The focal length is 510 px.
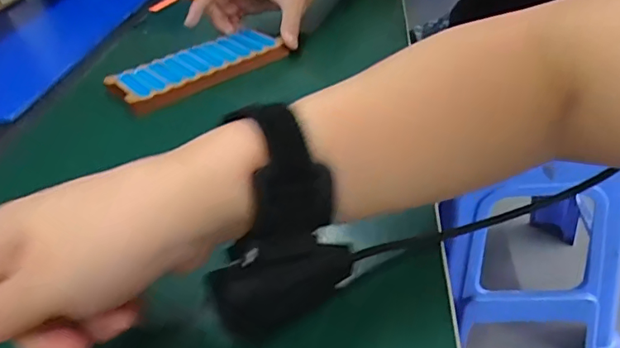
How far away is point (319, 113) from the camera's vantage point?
233 mm

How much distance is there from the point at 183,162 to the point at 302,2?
406 mm

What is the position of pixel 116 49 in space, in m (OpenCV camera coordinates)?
(-0.228, -0.148, 0.600)

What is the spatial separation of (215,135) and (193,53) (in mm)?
350

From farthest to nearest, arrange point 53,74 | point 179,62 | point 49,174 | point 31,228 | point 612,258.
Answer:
point 612,258 > point 53,74 > point 179,62 > point 49,174 > point 31,228

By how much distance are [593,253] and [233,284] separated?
2.988 ft

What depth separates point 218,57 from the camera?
0.521 metres

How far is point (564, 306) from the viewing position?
0.948 meters

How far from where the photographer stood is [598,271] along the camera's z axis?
0.949m

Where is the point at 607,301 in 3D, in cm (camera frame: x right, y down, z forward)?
(59.1, 25.3, 100.3)

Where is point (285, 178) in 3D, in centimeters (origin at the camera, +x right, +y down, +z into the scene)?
(-1.0, 0.2, 20.8)

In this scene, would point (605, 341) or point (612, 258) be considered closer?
point (612, 258)

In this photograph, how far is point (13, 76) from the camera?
0.810 meters

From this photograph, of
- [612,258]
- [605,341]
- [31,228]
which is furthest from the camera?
[605,341]

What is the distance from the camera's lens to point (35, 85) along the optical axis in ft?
2.657

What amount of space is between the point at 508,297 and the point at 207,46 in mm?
742

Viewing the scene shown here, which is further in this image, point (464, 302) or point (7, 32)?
point (464, 302)

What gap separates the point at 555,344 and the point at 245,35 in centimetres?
93.2

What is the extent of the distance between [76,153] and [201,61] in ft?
0.493

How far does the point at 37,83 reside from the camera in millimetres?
813

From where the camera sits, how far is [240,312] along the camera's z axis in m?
0.227

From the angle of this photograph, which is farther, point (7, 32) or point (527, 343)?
point (527, 343)

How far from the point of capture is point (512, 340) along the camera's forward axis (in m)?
1.093
